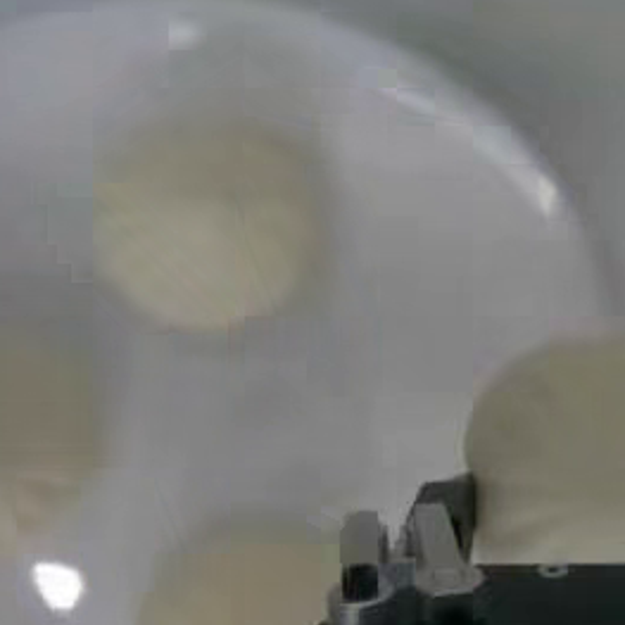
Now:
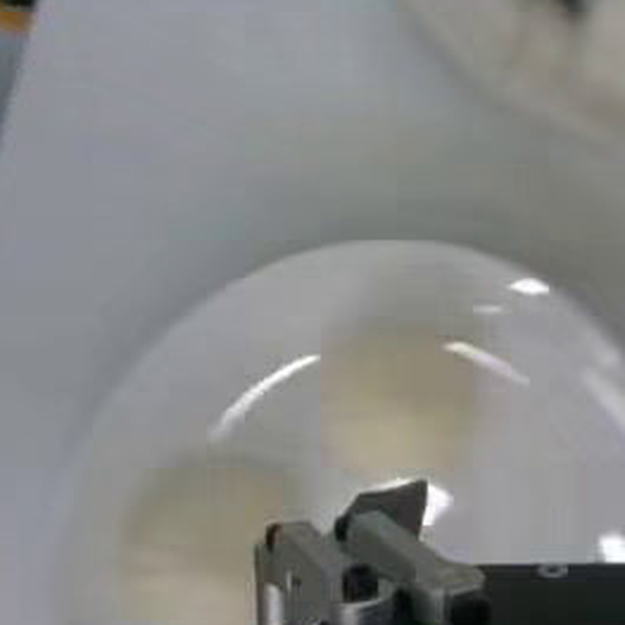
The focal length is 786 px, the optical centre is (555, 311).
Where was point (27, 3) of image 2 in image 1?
out of view
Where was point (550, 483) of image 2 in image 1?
[438, 322]
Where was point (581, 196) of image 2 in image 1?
out of view
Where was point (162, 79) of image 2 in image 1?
out of view
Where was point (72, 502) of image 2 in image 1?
out of view
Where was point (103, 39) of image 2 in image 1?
out of view
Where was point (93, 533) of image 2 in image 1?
out of view
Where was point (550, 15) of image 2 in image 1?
out of view
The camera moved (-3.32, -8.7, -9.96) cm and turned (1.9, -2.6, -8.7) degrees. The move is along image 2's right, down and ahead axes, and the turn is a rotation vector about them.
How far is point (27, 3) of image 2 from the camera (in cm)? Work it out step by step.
In image 1: out of view, so can't triangulate
Depth ~ 77.9 cm
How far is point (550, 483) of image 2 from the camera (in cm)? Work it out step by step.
In image 1: (438, 322)
Lens distortion: small
Corrected for the turn = (438, 322) rotated by (-1.9, 2.6, 8.7) degrees = (472, 333)
Disparity in y = 333 - 483 = -150 px
Pixels from centre = 333 - 311 = 22 px
Depth = (focal length * move down - pixels from centre * move ahead) / disparity = (786 * (-8.7) - 22 * (-9.96)) / (-150) = (-6838.2 - (-219.12)) / (-150) = -6619.08 / (-150) = 44.1 cm
